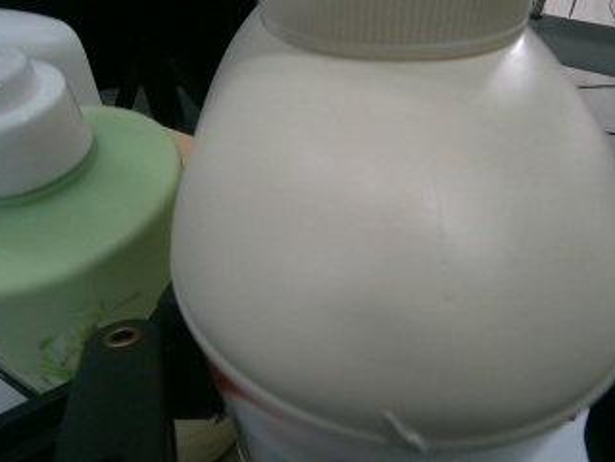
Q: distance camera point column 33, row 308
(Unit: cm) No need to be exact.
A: It's roughly 11 cm from the lens.
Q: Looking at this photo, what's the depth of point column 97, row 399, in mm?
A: 65 mm.
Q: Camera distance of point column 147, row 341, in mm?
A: Depth: 78 mm.
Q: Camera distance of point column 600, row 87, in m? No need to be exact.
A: Its depth is about 1.67 m.
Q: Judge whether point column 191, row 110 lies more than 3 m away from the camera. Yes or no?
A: no
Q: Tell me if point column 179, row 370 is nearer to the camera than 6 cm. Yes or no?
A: no
